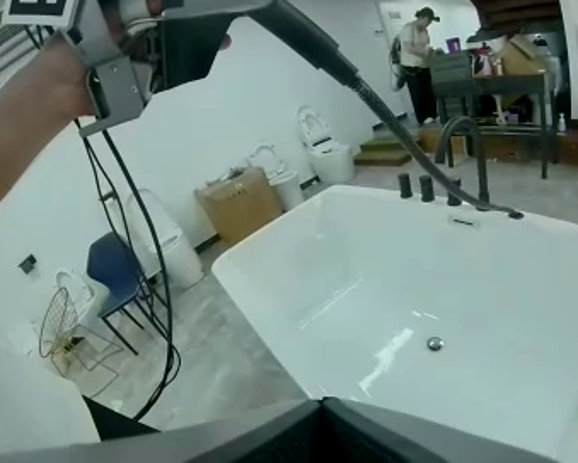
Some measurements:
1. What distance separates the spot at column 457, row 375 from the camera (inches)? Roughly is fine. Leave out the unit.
26
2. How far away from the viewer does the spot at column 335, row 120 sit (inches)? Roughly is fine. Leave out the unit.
139
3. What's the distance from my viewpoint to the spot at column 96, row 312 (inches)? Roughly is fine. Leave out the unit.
85
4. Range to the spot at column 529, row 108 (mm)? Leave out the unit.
1920
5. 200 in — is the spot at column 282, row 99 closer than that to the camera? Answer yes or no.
Yes
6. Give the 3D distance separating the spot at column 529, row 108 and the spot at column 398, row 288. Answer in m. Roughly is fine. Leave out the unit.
2.67
